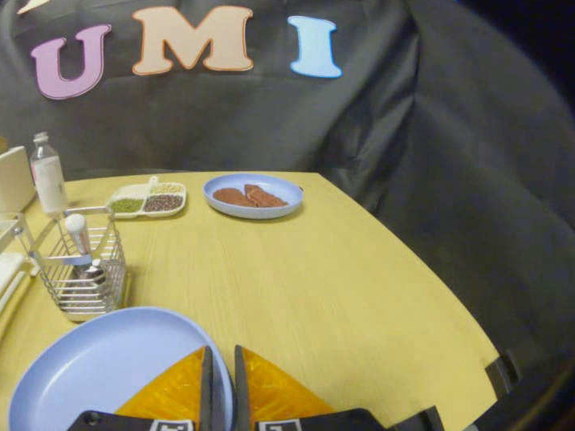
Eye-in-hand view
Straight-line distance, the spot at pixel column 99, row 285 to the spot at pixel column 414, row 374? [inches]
14.3 in

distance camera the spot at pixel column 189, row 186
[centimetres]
57.1 cm

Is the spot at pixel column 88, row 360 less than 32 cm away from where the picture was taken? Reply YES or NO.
YES

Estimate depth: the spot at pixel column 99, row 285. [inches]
7.9 in

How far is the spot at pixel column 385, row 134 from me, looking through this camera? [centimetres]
85.4 cm

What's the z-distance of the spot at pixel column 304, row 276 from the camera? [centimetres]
34.8 cm

